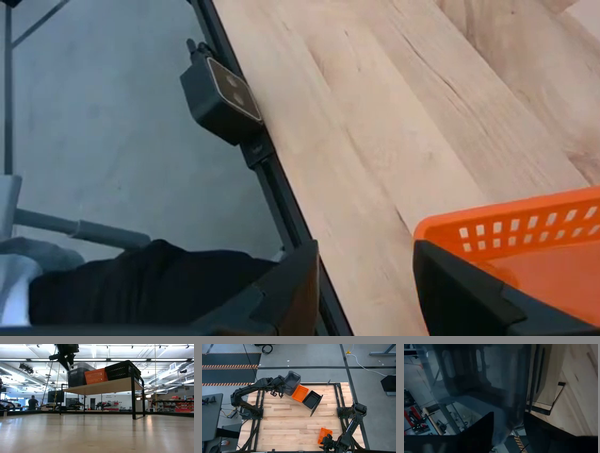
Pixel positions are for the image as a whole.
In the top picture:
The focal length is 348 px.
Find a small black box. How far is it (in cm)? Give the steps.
Pixel: (222, 101)
Edge pixels: (182, 75), (260, 129)
Span in the image = √((260 - 182)² + (129 - 75)²) = 95 px
Physical span ≈ 6.2 cm
Depth = focal length · physical span / span in the image = 348 · 6.2 / 95 = 22.7 cm
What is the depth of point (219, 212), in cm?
118.0
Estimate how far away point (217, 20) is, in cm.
32.6
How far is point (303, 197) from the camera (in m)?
0.238
